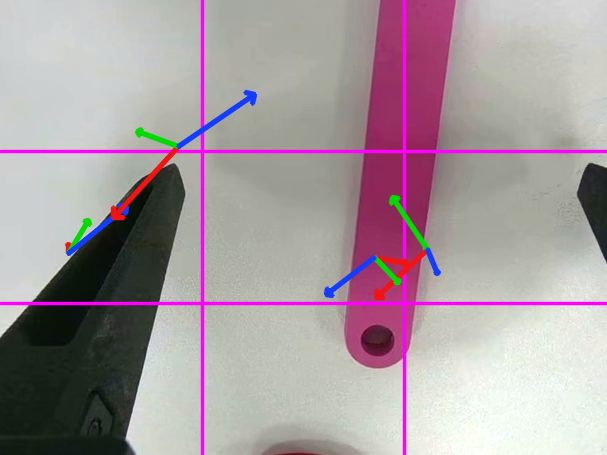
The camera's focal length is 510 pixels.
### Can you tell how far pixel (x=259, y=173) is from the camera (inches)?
approx. 5.5 in

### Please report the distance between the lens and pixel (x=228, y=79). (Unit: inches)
approx. 5.3 in

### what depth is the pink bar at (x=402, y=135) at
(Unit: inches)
approx. 4.9 in

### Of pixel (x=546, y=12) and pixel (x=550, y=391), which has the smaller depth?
pixel (x=546, y=12)

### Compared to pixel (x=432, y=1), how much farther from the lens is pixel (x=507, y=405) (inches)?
approx. 1.2 in

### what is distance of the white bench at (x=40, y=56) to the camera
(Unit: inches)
approx. 5.5 in

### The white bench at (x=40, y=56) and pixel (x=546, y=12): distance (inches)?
approx. 5.2 in

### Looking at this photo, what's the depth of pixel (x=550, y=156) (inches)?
approx. 5.1 in

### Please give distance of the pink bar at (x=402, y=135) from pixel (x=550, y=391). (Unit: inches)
approx. 3.4 in

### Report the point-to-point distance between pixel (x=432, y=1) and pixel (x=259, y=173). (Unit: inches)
approx. 2.4 in

